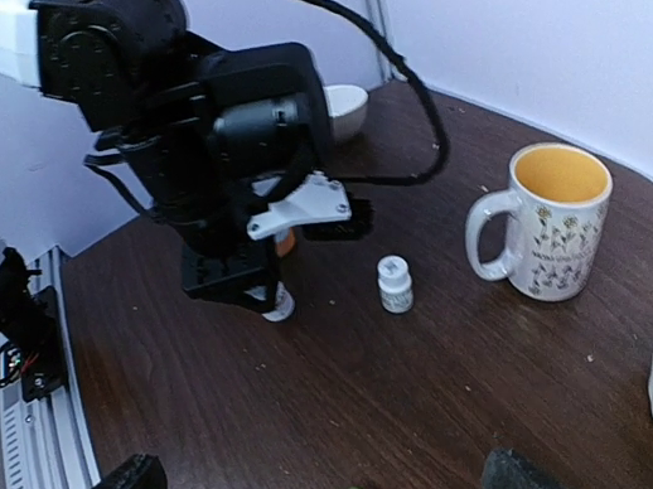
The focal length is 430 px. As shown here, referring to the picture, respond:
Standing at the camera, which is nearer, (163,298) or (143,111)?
(143,111)

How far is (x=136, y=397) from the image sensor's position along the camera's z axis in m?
0.385

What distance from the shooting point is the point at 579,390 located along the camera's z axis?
0.295m

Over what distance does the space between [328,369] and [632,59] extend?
1.693ft

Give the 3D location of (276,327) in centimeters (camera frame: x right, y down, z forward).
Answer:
(-4.9, 8.2, 41.8)

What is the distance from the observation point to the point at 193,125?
0.216 metres

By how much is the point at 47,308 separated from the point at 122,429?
10.28 inches

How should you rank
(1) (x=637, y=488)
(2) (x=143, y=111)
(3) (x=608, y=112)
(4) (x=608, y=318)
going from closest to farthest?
1. (2) (x=143, y=111)
2. (1) (x=637, y=488)
3. (4) (x=608, y=318)
4. (3) (x=608, y=112)

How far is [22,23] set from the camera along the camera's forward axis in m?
0.162

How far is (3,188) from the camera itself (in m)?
0.543

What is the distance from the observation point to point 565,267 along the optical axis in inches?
12.81

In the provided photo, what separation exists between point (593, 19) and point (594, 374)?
1.419 feet

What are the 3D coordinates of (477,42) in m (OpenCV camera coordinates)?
(0.246, -0.329, 0.615)

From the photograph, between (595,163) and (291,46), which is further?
(595,163)

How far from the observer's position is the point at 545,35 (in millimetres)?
502

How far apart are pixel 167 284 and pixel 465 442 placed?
1.259ft

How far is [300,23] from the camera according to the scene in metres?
0.703

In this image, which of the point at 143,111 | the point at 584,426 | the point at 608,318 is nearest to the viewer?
the point at 143,111

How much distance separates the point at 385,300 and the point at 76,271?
470mm

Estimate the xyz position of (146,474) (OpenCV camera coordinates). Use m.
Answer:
(-0.043, 0.055, 0.086)

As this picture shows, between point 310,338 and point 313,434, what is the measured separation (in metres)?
0.098

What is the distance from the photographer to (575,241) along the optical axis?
30.4 centimetres

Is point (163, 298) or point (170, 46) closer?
point (170, 46)
